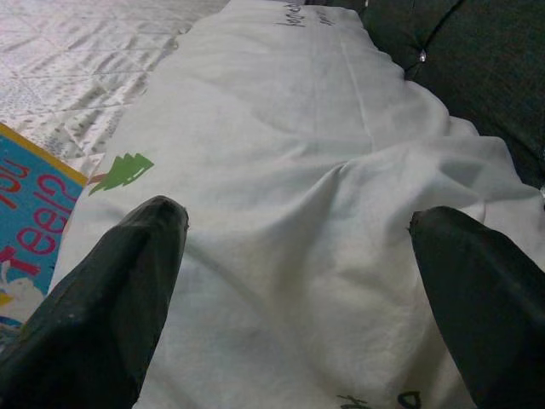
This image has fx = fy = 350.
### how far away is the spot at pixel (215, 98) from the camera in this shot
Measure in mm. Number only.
272

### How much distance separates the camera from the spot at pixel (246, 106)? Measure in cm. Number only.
25.6

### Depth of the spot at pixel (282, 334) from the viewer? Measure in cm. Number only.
18.4

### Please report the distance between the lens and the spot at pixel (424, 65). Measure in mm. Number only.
408

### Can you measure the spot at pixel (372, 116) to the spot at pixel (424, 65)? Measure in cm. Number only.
22.1

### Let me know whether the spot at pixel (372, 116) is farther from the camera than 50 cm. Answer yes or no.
no

